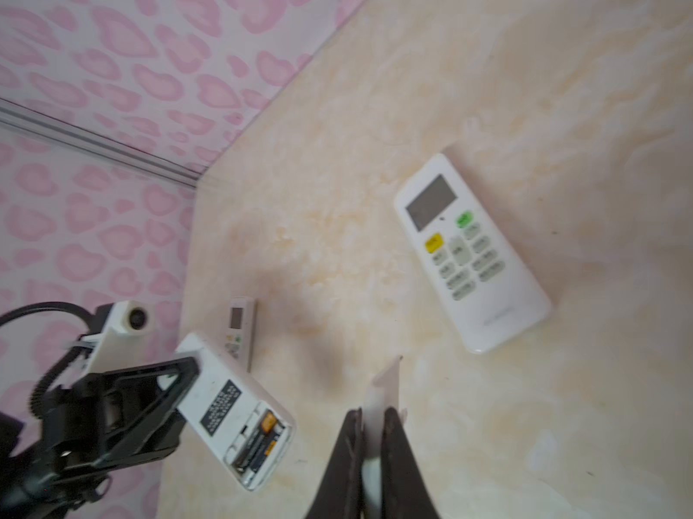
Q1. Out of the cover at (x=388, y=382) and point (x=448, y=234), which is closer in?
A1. The cover at (x=388, y=382), it seems.

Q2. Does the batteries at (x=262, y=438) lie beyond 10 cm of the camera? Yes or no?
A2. yes

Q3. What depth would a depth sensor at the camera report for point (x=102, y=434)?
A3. Roughly 23.9 cm from the viewpoint.

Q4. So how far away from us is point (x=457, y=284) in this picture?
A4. Close to 18.7 cm.

